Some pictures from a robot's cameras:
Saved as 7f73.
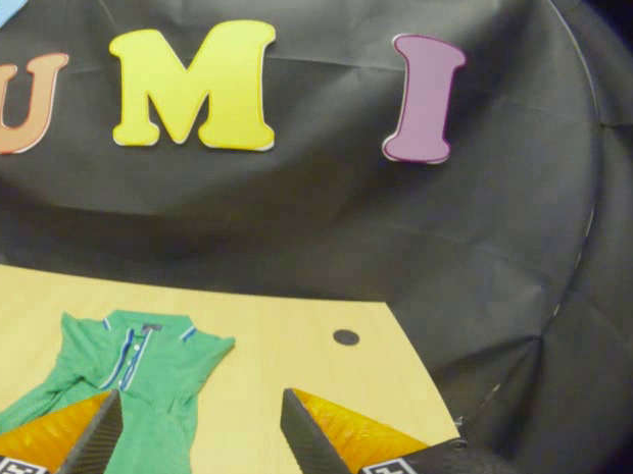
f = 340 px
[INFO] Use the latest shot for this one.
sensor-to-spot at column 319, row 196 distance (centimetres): 66
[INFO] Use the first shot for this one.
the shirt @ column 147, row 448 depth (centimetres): 27
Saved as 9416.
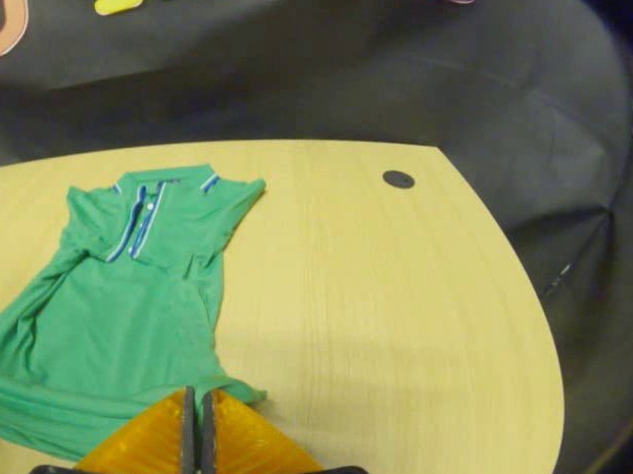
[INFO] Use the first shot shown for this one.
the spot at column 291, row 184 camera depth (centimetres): 64
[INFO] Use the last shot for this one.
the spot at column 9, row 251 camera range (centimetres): 32
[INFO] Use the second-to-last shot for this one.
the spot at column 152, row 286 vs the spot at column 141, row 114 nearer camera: spot at column 141, row 114
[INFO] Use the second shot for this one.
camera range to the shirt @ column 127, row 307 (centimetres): 28
